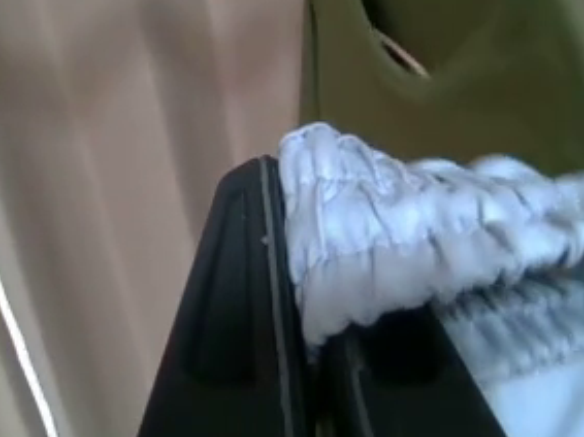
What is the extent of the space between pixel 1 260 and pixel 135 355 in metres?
0.203

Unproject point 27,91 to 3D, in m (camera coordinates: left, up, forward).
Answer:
(0.243, 0.117, 0.599)

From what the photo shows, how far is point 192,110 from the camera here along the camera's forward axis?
65.7 cm

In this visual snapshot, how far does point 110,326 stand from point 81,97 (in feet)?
0.885

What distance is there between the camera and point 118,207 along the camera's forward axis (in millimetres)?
685

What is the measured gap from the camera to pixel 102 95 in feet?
2.047

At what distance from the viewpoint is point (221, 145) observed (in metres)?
0.686

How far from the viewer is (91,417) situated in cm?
78.9

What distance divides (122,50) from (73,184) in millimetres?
145

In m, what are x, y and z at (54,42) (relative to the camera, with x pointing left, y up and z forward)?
(0.214, 0.159, 0.588)

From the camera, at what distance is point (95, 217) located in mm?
683

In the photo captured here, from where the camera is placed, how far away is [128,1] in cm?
59.0

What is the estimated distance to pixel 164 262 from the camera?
2.395 feet

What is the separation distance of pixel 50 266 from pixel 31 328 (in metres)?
0.077

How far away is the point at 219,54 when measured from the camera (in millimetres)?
642

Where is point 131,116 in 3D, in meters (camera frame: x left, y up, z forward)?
(0.157, 0.100, 0.641)

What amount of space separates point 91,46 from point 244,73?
14.8 centimetres
